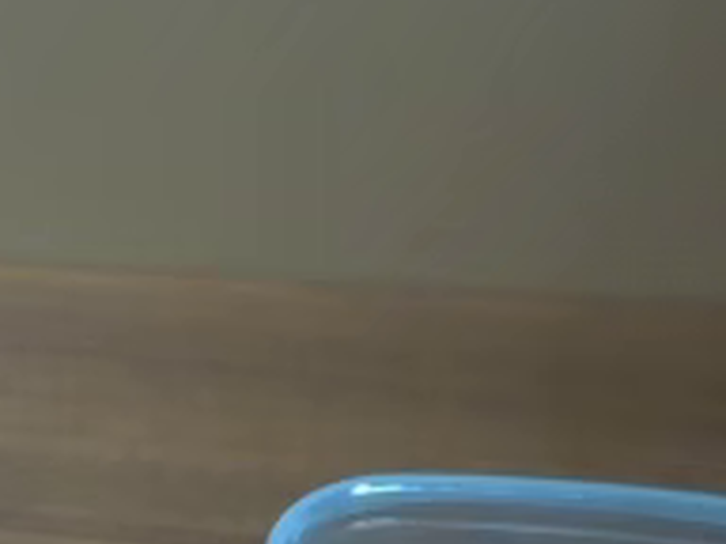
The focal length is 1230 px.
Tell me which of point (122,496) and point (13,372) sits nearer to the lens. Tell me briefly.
Point (122,496) is closest.
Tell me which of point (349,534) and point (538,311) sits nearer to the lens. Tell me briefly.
Point (349,534) is closest.
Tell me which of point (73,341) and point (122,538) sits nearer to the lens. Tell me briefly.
Point (122,538) is closest.
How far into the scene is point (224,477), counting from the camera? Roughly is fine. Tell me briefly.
Roughly 471 mm from the viewpoint.
